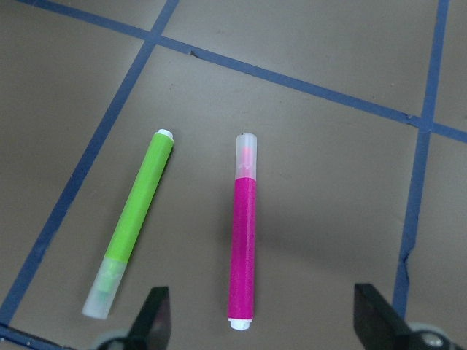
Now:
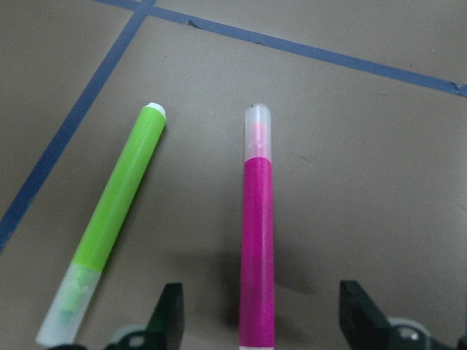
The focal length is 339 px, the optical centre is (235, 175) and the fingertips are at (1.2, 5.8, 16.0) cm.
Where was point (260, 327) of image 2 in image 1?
[243, 305]
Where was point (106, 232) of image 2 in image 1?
[130, 234]
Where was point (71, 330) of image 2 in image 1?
[107, 305]
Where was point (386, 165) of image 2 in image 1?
[345, 183]
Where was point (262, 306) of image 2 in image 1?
[245, 292]
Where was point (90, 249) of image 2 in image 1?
[118, 247]
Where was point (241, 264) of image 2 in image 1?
[231, 261]
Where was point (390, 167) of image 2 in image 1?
[348, 184]
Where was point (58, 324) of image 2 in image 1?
[97, 301]
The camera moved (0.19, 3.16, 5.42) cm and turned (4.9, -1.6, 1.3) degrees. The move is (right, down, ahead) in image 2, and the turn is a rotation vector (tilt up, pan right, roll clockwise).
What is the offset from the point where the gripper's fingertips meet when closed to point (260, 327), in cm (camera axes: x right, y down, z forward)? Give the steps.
In image 1: (243, 305)
Lens distortion: small, but there's too little parallax to triangulate reliably
Depth: about 14.9 cm
Right of the camera = (x - centre x) * depth / focal length = (260 - 235) * 14.9 / 339 = 1.1 cm
Down from the camera = (y - centre y) * depth / focal length = (327 - 175) * 14.9 / 339 = 6.7 cm
Offset = (right, down, depth) - fingertips = (1.1, 6.7, 14.9) - (1.2, 5.8, 16.0) = (-0.1, 0.9, -1.1) cm
Between the fingers? yes
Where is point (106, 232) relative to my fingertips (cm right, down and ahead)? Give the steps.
In image 1: (130, 234)
Lens distortion: small
Without the rotation = (130, 234) rotated by (-4.9, 1.6, -1.3) degrees = (140, 266)
Disparity in x = 140 - 106 = 34 px
Pixels from centre = 140 - 235 = -95 px
Depth = (focal length * move right - pixels from centre * move ahead) / disparity = (339 * 0.19 - (-95) * 5.42) / 34 = (64.41 - (-514.9)) / 34 = 579.31 / 34 = 17.0 cm
Right of the camera = (x - centre x) * depth / focal length = (106 - 235) * 17.0 / 339 = -6.5 cm
Down from the camera = (y - centre y) * depth / focal length = (232 - 175) * 17.0 / 339 = 2.9 cm
Offset = (right, down, depth) - fingertips = (-6.5, 2.9, 17.0) - (1.2, 5.8, 16.0) = (-7.7, -2.9, 1.0) cm
Between the fingers? no
